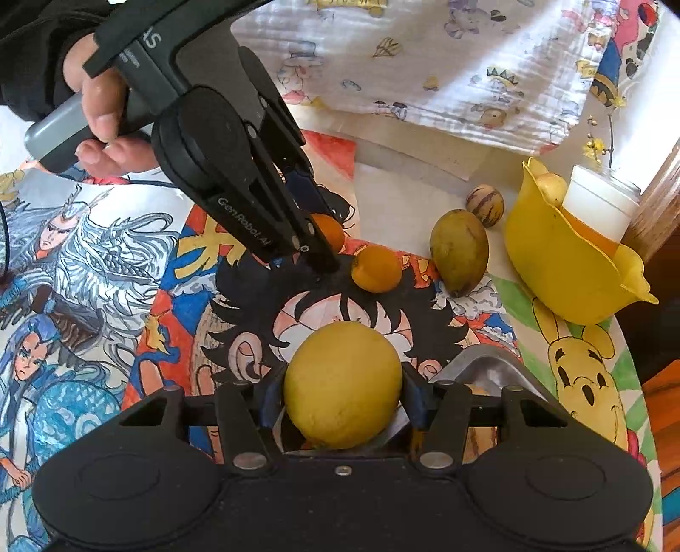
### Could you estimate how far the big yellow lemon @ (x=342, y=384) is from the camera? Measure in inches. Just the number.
4.2

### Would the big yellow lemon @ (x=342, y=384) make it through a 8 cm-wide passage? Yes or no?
yes

